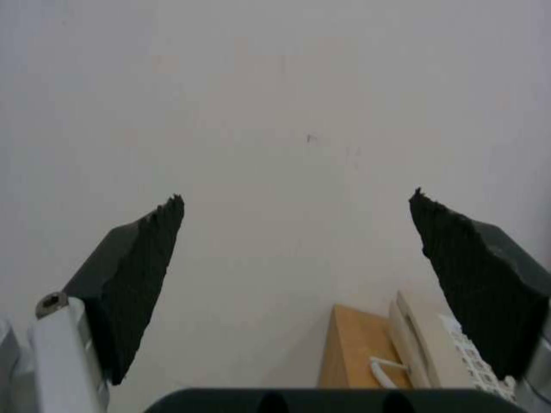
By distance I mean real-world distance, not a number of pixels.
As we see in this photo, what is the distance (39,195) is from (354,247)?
70.9 centimetres

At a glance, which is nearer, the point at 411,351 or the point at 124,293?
the point at 124,293

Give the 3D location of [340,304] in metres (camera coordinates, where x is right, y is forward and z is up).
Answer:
(0.142, 0.606, -0.158)

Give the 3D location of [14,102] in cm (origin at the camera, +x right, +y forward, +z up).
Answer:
(-57.2, 61.3, 17.2)

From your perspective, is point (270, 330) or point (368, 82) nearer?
point (368, 82)

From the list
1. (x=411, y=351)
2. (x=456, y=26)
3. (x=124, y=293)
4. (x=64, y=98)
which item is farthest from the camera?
(x=64, y=98)

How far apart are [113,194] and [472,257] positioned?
26.66 inches

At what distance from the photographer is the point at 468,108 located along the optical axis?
53.0cm

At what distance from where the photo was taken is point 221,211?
1.976 ft

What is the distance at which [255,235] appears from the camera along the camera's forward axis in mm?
602

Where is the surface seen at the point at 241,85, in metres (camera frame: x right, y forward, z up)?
(-0.068, 0.565, 0.186)

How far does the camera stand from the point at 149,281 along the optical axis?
0.098m

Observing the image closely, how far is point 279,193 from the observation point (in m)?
0.586

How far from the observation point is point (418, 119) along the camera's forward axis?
541 mm

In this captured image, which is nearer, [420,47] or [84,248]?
[420,47]

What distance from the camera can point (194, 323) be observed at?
64.4 cm

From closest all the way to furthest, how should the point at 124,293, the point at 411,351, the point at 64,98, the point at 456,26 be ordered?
the point at 124,293, the point at 411,351, the point at 456,26, the point at 64,98

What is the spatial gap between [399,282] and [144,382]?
62.2 cm

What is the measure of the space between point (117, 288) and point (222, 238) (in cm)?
53.4

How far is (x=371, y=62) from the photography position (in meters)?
0.536

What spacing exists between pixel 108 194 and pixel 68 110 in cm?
15.8

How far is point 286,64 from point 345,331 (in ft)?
1.323

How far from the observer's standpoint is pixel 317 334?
0.620 m
